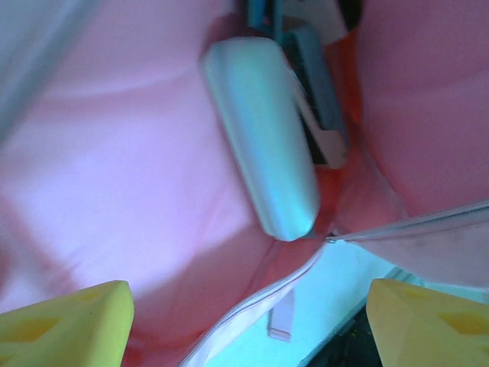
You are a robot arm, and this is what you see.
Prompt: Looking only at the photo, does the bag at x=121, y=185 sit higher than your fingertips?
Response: Yes.

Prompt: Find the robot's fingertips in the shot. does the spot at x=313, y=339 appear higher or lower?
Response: In the shot, the spot at x=313, y=339 appears lower than the robot's fingertips.

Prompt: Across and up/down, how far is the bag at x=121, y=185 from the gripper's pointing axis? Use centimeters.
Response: Move the gripper 10.2 centimeters to the left and 3.4 centimeters down.

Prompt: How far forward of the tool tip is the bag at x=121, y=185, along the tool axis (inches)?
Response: Around 5.8 inches to go.

